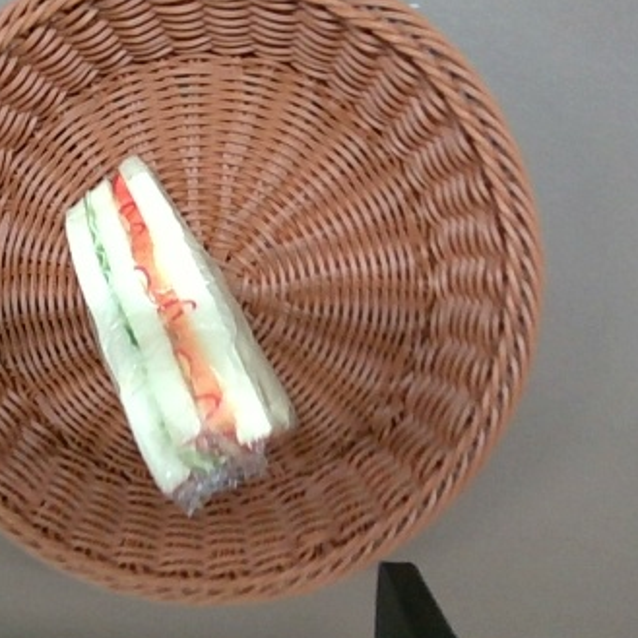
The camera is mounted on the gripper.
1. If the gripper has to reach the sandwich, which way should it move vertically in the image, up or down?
up
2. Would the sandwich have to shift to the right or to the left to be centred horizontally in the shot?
right
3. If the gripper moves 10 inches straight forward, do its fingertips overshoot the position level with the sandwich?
yes
